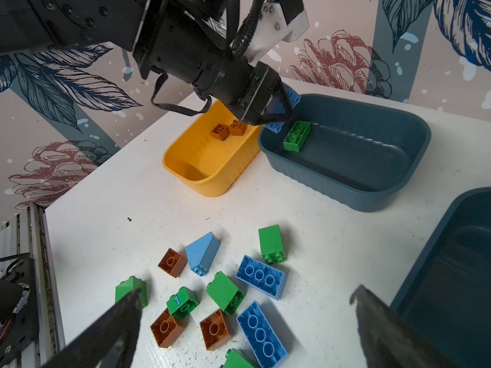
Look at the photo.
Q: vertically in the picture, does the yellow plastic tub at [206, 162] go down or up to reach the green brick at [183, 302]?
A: down
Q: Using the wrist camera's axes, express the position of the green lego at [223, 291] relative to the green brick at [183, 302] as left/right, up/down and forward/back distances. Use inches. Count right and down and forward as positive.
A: (2.2, -0.7, -0.3)
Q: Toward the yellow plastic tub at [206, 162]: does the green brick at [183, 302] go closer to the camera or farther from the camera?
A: farther
